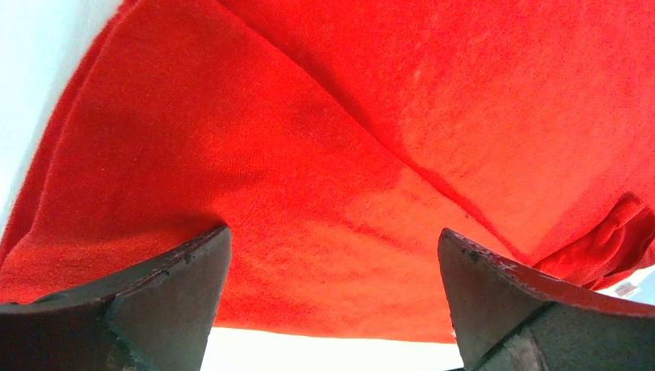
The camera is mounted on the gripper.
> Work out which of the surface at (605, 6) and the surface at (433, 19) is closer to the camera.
surface at (433, 19)
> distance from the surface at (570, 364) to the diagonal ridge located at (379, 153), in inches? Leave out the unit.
4.3
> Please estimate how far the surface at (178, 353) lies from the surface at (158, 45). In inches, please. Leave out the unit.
3.5
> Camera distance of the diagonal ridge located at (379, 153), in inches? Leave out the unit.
6.2
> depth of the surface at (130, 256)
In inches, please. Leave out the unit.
5.4
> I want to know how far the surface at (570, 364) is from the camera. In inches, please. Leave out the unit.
2.4
